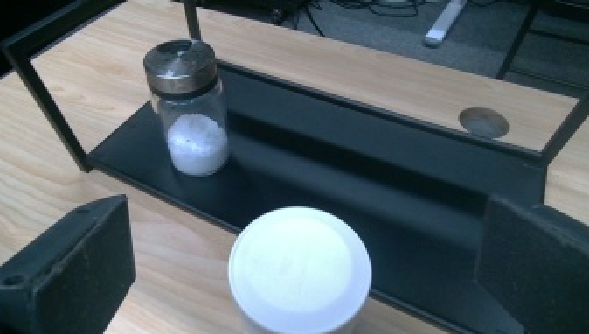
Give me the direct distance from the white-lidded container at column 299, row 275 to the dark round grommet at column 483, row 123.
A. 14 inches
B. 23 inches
A
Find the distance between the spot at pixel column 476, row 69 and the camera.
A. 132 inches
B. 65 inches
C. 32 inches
B
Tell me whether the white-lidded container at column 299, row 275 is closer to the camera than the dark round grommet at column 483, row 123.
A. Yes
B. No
A
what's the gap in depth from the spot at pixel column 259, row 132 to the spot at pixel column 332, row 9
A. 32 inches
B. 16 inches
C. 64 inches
C
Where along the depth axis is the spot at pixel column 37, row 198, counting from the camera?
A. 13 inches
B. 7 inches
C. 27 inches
A
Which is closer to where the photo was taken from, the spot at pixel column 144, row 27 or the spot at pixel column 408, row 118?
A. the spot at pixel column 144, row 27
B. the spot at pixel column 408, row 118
B
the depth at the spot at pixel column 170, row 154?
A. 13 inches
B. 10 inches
A
